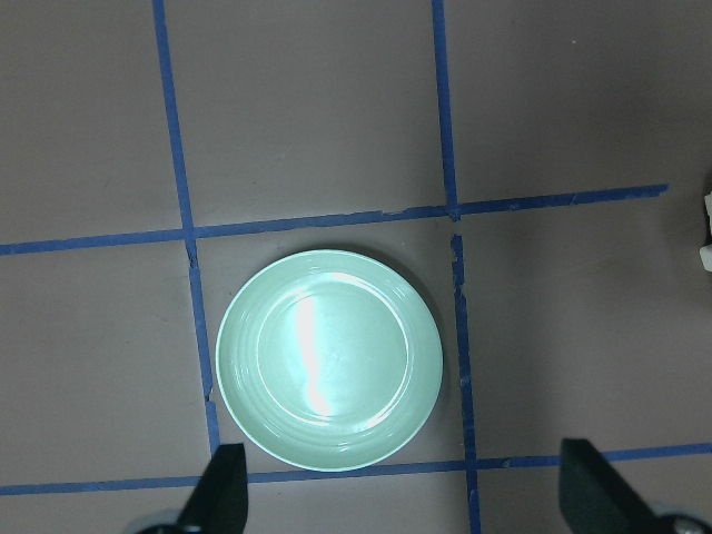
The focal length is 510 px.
The z-distance from the camera to the point at (443, 179) is 0.458 m.
From the point at (98, 244) to the point at (443, 179) it is 0.324 m.
The picture puts the point at (614, 324) at a depth of 0.466 m.
In camera coordinates, the point at (401, 378) has a depth of 0.477 m.
The camera is separated from the point at (98, 244) by 0.480 m.
In this image, the depth of the point at (211, 294) is roughly 0.481 m.
